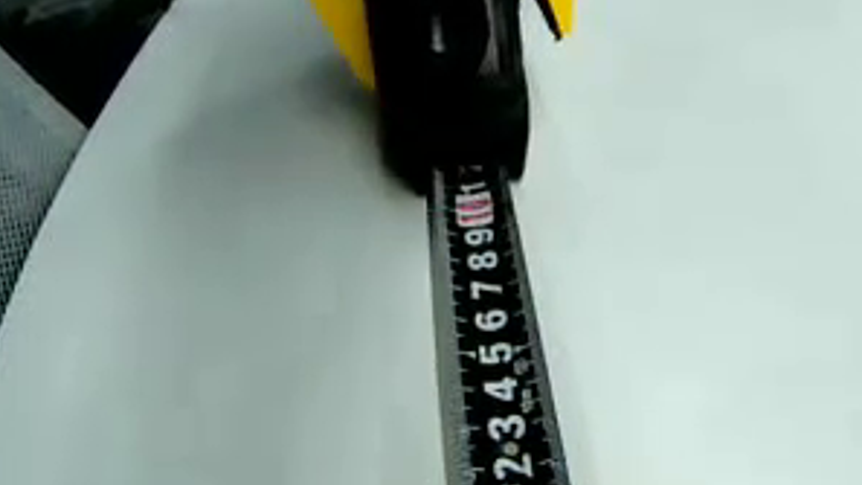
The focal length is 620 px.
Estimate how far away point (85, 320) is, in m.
0.180
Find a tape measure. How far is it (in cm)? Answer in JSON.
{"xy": [509, 483], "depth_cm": 12.3}
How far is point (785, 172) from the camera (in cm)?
19.9
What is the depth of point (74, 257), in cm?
20.3
